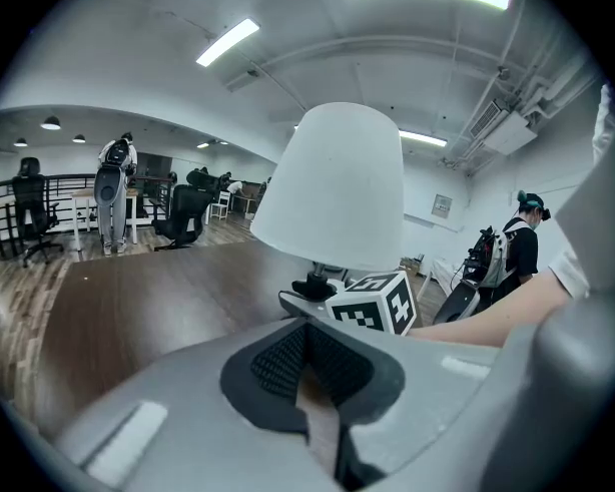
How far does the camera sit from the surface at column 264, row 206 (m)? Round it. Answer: 0.15 m, roughly.
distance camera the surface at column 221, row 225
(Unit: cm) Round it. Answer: I'd estimate 346 cm.
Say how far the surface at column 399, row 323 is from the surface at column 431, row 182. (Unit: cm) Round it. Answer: My estimate is 453 cm.
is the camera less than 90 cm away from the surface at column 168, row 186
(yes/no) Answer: no
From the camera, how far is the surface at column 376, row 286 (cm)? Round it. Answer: Estimated at 15 cm.
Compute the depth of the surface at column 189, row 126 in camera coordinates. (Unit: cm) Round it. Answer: The surface at column 189, row 126 sits about 209 cm away.
